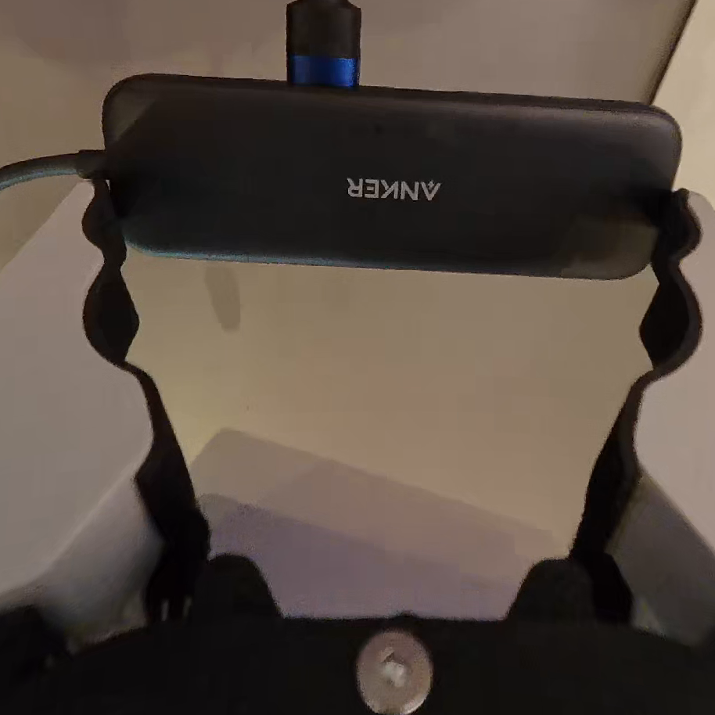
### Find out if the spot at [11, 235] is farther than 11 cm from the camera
Yep

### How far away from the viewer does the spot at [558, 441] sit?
Approximately 31.4 cm

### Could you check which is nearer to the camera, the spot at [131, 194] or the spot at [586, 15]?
The spot at [131, 194]

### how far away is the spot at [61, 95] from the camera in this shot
Approximately 24.8 cm

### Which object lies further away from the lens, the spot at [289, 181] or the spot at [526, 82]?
The spot at [526, 82]

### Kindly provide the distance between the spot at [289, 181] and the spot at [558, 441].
Approximately 22.8 cm

